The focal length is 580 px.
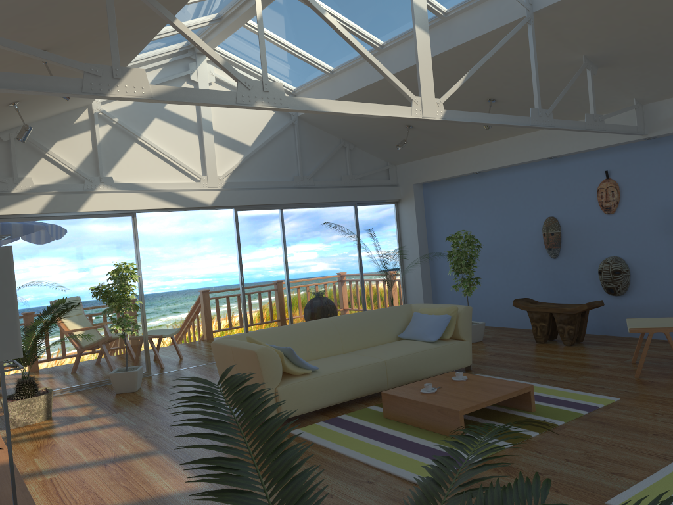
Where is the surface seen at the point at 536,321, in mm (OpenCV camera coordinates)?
(2354, 808, 6855)

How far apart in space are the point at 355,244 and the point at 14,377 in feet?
15.8

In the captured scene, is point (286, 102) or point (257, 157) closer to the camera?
point (286, 102)

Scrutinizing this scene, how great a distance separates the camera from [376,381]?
16.4 feet

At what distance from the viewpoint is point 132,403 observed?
5727mm

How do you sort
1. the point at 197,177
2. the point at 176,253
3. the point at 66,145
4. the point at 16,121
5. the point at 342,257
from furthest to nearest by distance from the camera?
the point at 176,253, the point at 342,257, the point at 197,177, the point at 66,145, the point at 16,121

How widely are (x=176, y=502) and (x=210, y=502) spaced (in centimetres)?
20

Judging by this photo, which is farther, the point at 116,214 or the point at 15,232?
the point at 116,214

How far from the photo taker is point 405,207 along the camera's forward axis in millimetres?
9322

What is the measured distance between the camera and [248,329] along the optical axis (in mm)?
7771

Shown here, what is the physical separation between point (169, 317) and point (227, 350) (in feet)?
31.1

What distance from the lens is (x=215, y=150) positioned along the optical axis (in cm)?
765

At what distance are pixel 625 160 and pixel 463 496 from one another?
21.0 ft

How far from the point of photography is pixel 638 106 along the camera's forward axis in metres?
6.12

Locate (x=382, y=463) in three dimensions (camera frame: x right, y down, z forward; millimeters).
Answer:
(279, 1292, 3564)

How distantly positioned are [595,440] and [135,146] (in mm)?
5826

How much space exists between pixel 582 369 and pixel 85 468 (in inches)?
169

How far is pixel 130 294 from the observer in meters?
6.96

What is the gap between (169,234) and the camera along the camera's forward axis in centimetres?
1380

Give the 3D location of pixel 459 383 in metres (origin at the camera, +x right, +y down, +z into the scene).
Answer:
(0.96, 1.02, 4.52)

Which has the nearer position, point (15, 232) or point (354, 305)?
point (15, 232)

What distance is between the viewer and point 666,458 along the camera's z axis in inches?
130

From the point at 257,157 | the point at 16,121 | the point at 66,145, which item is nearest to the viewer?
the point at 16,121
